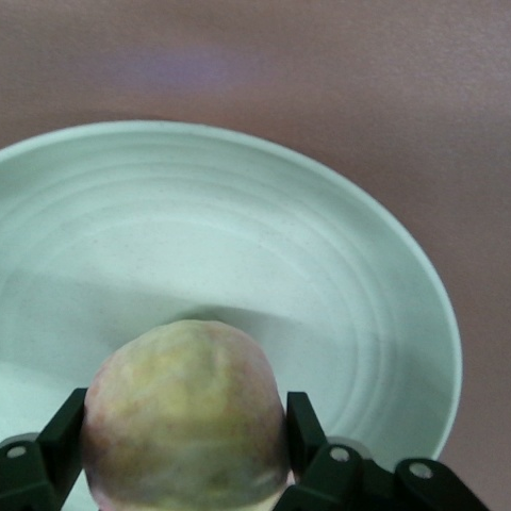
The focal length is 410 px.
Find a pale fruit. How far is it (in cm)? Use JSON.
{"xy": [183, 430], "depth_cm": 11.3}
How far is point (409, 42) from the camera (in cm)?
12.9
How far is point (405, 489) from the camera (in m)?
0.10
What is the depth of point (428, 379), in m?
0.16
